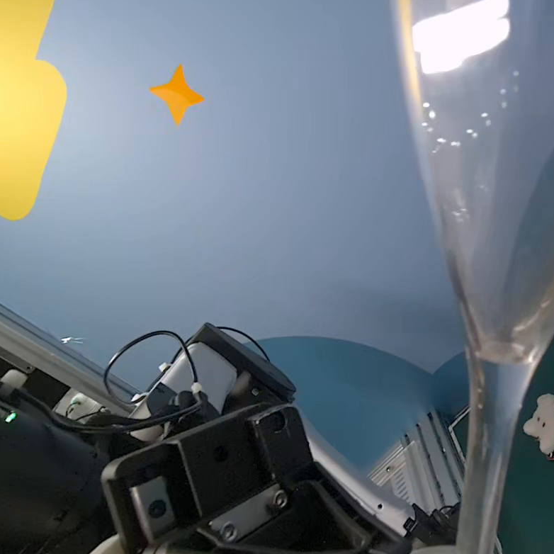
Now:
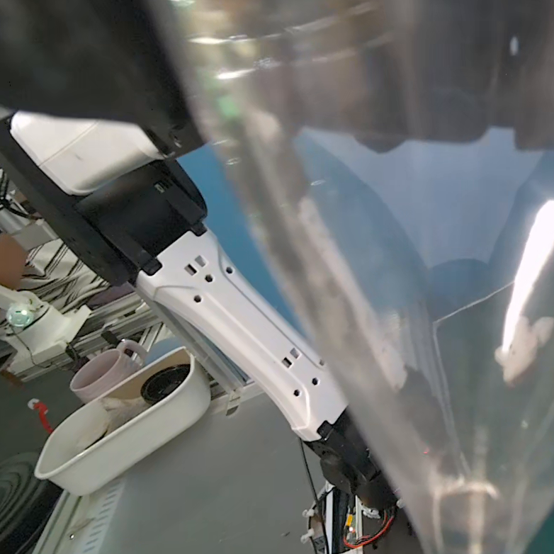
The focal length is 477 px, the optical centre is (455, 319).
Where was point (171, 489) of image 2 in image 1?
out of view
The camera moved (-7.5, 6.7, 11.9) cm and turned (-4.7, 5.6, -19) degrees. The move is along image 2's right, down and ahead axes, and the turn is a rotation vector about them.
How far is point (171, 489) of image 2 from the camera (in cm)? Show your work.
Same point in image 1: out of view, so can't triangulate
Estimated depth ~ 68.6 cm
